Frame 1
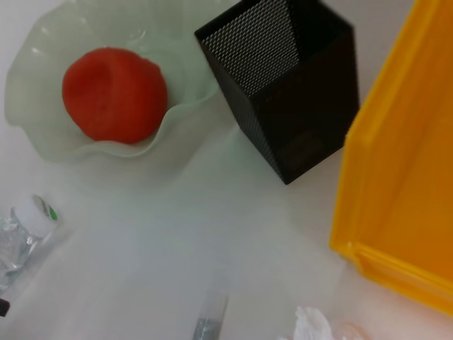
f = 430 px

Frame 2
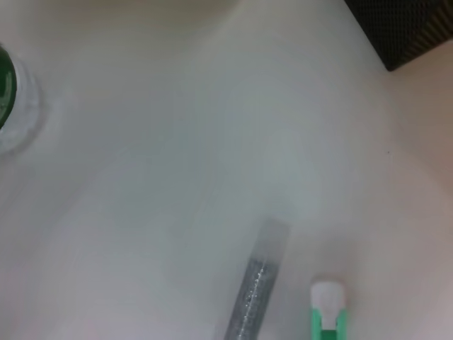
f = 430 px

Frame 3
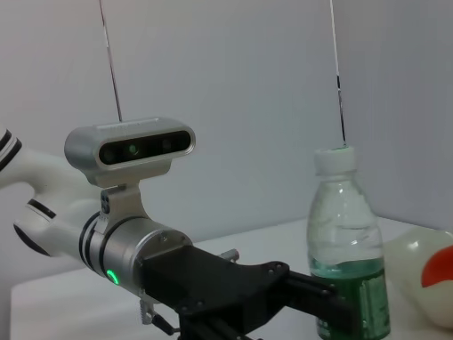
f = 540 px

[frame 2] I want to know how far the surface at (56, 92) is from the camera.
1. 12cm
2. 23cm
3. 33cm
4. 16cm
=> 2
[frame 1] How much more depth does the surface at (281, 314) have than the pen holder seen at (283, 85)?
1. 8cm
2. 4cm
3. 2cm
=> 2
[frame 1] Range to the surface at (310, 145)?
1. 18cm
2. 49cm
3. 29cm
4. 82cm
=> 3
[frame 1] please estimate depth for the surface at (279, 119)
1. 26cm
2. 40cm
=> 1
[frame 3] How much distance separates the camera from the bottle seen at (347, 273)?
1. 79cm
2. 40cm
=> 2
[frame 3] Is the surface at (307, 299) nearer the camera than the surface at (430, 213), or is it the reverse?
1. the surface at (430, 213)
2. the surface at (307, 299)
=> 2
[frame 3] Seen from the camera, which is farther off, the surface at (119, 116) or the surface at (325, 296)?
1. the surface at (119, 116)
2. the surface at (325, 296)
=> 1
